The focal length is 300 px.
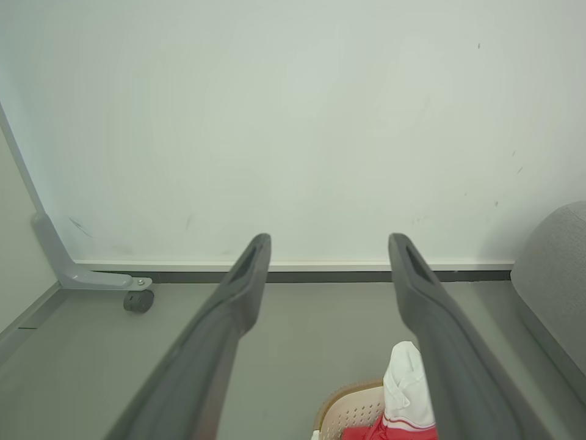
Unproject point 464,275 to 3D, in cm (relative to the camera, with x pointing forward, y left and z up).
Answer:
(79.3, -49.5, -16.1)

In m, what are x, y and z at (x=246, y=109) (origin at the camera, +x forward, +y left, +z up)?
(0.632, 0.092, 0.228)

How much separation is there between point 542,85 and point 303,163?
543mm

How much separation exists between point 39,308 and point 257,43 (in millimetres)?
777

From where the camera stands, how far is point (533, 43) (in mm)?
534

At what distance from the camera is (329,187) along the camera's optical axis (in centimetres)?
70.1

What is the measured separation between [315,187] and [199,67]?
33.6 cm

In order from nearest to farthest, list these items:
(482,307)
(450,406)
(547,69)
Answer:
1. (450,406)
2. (547,69)
3. (482,307)

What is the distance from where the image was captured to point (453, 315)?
7.7 centimetres

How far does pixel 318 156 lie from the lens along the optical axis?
2.194ft

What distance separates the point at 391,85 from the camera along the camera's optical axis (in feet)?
1.94

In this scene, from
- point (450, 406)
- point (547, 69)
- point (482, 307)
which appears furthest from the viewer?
point (482, 307)

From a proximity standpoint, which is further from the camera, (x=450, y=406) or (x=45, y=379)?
(x=45, y=379)

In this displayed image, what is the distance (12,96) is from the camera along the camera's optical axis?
64.7 centimetres

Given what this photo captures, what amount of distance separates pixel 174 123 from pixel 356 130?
0.39 meters

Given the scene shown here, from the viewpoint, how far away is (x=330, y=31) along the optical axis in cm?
55.7

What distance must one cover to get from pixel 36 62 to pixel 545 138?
1086 mm

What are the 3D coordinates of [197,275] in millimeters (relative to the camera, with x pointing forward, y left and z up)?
(826, 254, -150)

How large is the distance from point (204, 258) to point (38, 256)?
1.234 feet

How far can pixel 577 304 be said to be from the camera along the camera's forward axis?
0.47m

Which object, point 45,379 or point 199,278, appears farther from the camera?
point 199,278

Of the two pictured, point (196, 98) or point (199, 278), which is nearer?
point (196, 98)

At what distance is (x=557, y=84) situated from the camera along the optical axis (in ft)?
1.84
